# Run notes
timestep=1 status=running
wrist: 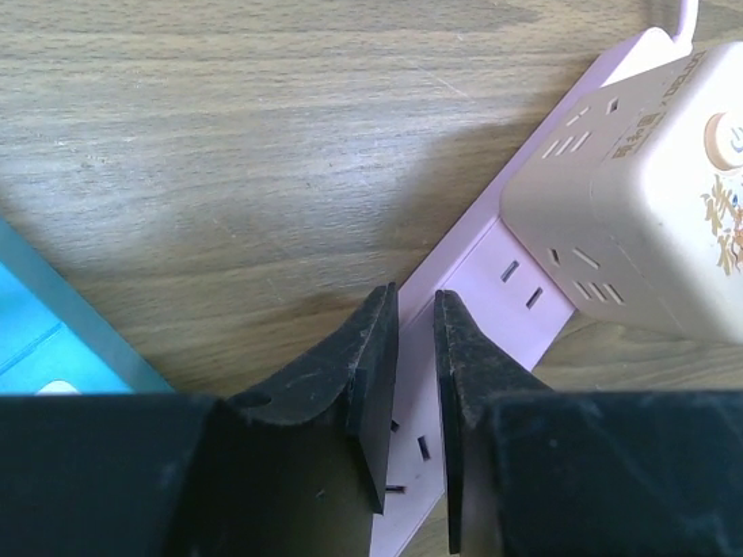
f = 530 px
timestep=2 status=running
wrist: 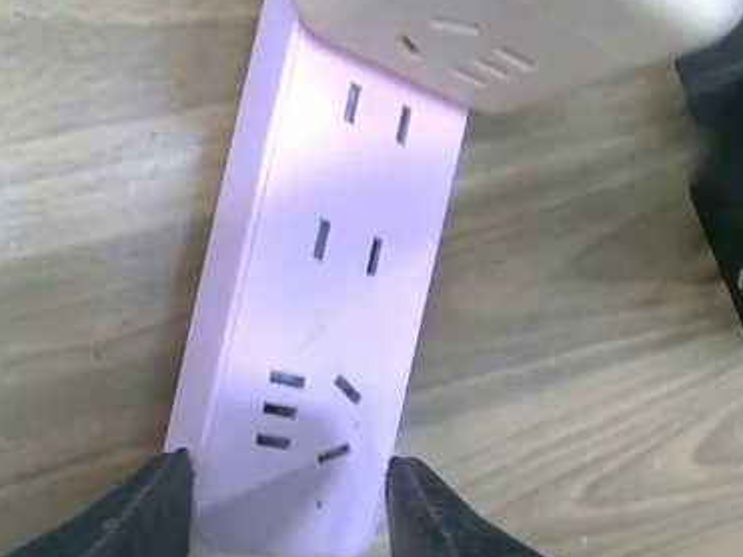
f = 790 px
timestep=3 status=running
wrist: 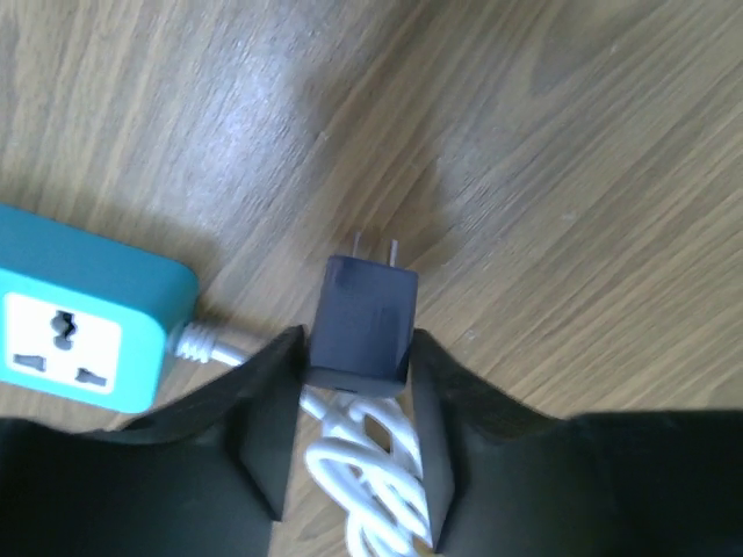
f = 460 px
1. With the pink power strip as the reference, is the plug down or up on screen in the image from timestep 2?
up
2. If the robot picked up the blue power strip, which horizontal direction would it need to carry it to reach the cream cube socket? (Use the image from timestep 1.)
right
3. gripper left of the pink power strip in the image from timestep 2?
yes
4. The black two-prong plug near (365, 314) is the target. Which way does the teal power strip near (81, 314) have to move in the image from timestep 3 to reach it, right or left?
right
